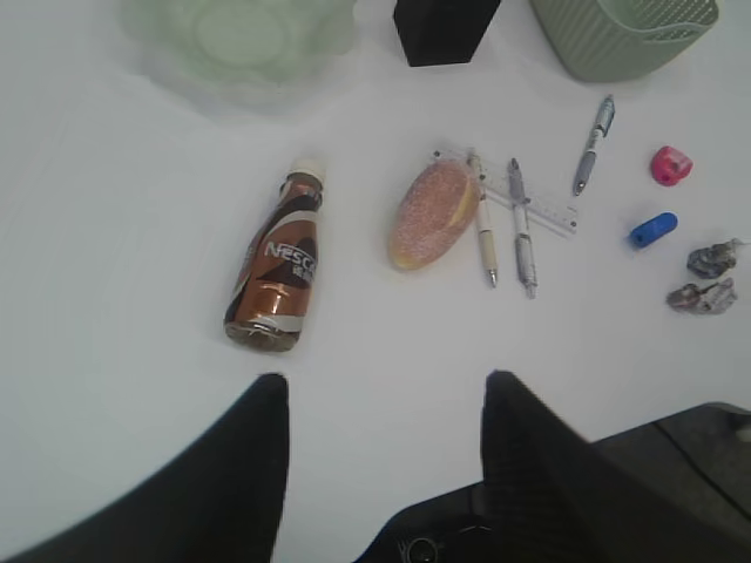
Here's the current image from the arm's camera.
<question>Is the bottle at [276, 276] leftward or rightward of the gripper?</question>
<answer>Going by the photo, left.</answer>
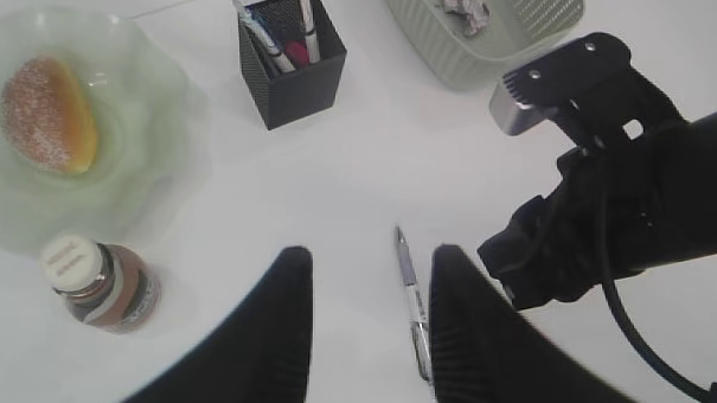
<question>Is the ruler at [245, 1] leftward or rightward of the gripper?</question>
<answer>Going by the photo, left.</answer>
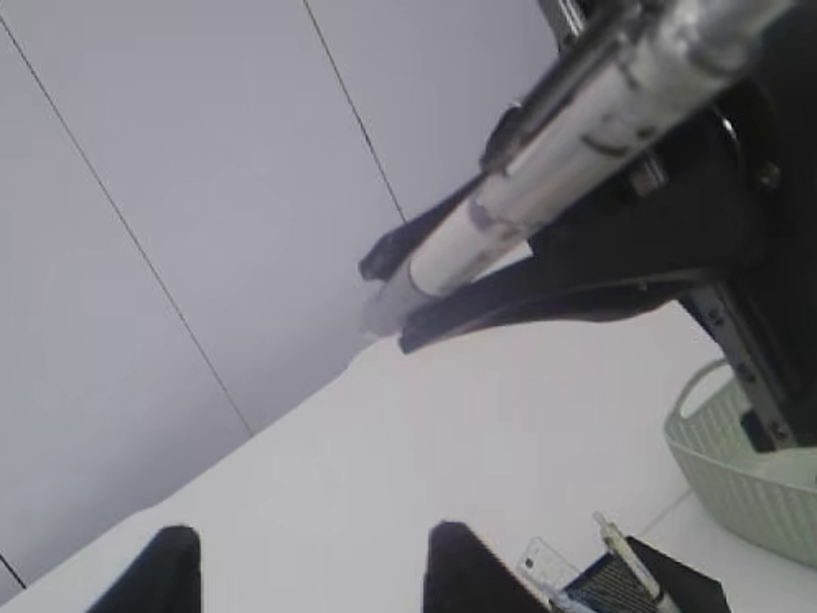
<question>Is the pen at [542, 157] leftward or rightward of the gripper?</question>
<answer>Going by the photo, right.</answer>
